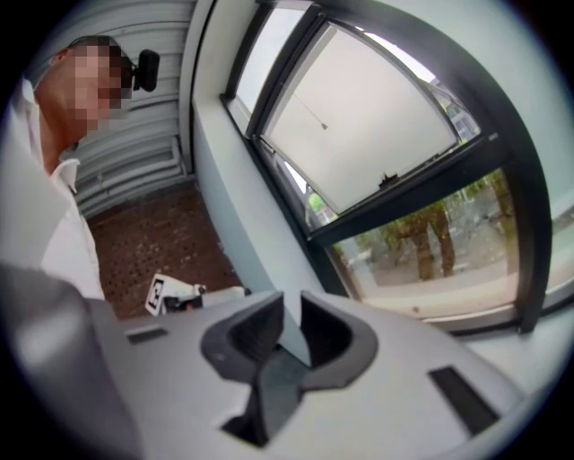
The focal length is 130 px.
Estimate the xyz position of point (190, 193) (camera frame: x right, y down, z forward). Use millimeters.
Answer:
(-1385, -446, 1610)

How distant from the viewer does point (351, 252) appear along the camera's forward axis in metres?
0.810

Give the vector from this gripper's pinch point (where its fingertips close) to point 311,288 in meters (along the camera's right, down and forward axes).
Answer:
(0.125, 0.294, 0.591)

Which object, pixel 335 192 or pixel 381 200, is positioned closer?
pixel 381 200

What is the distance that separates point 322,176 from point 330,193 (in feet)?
0.422

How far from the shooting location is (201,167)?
1.146 meters

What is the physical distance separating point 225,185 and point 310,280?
0.694 m

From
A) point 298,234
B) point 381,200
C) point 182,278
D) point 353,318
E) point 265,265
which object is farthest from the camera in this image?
point 182,278

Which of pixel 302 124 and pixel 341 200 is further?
pixel 341 200

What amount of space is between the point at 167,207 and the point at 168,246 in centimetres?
53.1

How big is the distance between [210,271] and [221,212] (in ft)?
2.983

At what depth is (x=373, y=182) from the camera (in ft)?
2.193

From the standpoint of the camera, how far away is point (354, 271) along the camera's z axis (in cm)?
82.4

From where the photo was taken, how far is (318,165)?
2.627 feet

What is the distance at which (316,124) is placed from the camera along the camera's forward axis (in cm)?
64.3

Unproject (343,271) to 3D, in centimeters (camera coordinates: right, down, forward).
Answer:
(34.2, 29.3, 80.2)

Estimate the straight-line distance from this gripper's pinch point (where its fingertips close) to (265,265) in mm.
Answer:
544

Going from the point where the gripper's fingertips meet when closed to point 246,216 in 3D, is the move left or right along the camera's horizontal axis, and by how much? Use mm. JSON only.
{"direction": "left", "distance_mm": 216}

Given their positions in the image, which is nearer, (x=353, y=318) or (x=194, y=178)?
(x=353, y=318)

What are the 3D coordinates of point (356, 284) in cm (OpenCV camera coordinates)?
(44.6, 39.4, 81.3)

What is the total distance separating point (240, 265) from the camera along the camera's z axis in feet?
3.561

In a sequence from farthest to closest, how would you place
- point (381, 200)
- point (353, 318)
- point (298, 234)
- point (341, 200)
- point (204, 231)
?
1. point (204, 231)
2. point (341, 200)
3. point (298, 234)
4. point (381, 200)
5. point (353, 318)

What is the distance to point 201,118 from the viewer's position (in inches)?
29.11

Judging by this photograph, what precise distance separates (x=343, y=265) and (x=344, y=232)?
36.7 centimetres

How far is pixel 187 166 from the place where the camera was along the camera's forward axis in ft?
5.223

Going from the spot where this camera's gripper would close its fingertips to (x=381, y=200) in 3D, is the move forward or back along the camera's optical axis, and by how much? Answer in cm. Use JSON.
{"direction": "forward", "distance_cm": 29.1}

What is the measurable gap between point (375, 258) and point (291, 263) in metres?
0.530
